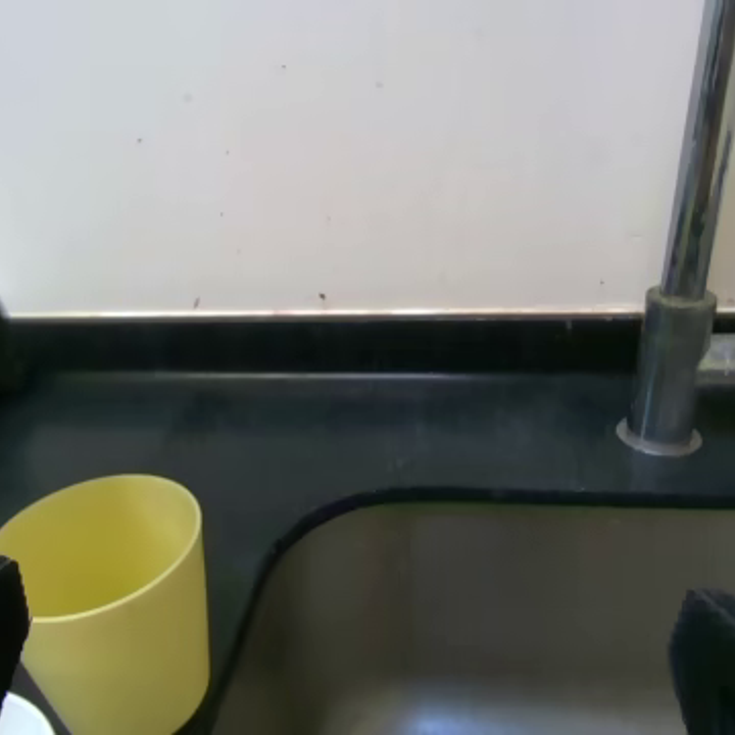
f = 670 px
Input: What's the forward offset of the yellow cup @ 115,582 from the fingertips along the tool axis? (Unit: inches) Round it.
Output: The yellow cup @ 115,582 is 5in ahead.
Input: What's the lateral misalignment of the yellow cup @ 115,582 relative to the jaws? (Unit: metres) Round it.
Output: For the yellow cup @ 115,582: 0.10m left.
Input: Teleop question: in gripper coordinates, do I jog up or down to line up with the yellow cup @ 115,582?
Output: Shift down.
